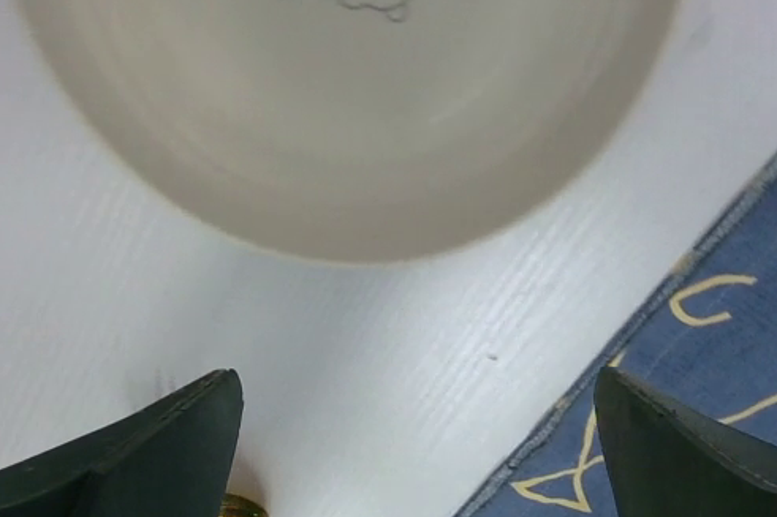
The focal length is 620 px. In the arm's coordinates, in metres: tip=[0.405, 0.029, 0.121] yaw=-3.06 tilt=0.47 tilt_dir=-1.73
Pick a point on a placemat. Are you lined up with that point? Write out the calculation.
Placemat: pixel (774, 331)
Going straight down, the gripper lands at: (390, 267)
Error right in the image ~ 0.171 m
Error up in the image ~ -0.044 m
Image right, in the arm's axes = (cos(yaw), sin(yaw)) = (cos(-3.06), sin(-3.06)) = (-0.997, -0.082)
Image up, in the arm's axes = (-sin(yaw), cos(yaw)) = (0.082, -0.997)
Move = error right * image right + error up * image up = 0.171 * (-0.997, -0.082) + (-0.044) * (0.082, -0.997) = (-0.174, 0.030) m
Target = tip + move = (0.405, 0.029) + (-0.174, 0.030) = (0.231, 0.059) m
Length of the move = sqrt((-0.174)**2 + 0.030**2) = 0.177 m
Lined up (within 0.02 m)? 0.177 >= 0.02, so no
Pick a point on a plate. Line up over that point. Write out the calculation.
Plate: pixel (363, 94)
Going straight down, the gripper lands at: (390, 267)
Error right in the image ~ -0.006 m
Error up in the image ~ 0.058 m
Image right, in the arm's axes = (cos(yaw), sin(yaw)) = (cos(-3.06), sin(-3.06)) = (-0.997, -0.082)
Image up, in the arm's axes = (-sin(yaw), cos(yaw)) = (0.082, -0.997)
Move = error right * image right + error up * image up = -0.006 * (-0.997, -0.082) + 0.058 * (0.082, -0.997) = (0.011, -0.057) m
Target = tip + move = (0.405, 0.029) + (0.011, -0.057) = (0.416, -0.028) m
Length of the move = sqrt(0.011**2 + (-0.057)**2) = 0.058 m
Lined up before the move (within 0.02 m)? 0.058 >= 0.02, so no
